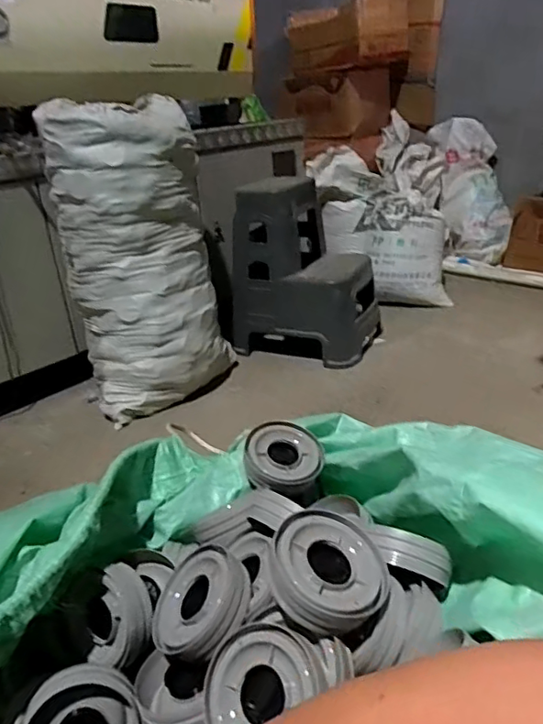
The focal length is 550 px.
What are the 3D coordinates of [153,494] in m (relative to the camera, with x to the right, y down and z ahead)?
(-0.249, 0.280, 1.169)

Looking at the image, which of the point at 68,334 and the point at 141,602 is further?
the point at 68,334

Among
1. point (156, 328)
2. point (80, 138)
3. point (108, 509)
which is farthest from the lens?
point (156, 328)

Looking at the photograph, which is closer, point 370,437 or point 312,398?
point 370,437

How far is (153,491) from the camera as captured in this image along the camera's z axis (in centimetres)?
117.1

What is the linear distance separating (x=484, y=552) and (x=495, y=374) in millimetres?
1423

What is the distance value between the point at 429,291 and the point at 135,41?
5.541ft

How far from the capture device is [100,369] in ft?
6.169

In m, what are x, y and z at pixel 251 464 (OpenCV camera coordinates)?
(-0.040, 0.207, 1.120)

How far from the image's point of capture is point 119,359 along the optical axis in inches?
72.76

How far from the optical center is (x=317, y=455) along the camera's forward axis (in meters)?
1.134

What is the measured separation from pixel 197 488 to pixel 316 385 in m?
1.131

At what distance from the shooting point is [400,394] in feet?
6.750

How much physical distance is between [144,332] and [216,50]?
1.379 meters

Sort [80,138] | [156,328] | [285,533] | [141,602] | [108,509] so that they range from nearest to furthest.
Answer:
1. [285,533]
2. [141,602]
3. [108,509]
4. [80,138]
5. [156,328]

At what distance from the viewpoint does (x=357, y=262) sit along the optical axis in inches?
87.82

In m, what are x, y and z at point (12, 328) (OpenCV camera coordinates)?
(-0.864, -0.112, 1.849)

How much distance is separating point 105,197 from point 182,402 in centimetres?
77.6

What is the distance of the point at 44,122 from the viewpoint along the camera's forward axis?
1531 millimetres

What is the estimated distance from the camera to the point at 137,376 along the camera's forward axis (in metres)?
1.915

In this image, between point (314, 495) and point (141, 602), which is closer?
point (141, 602)

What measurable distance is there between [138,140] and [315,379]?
1.104m

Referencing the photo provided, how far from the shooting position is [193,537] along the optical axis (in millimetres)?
1050
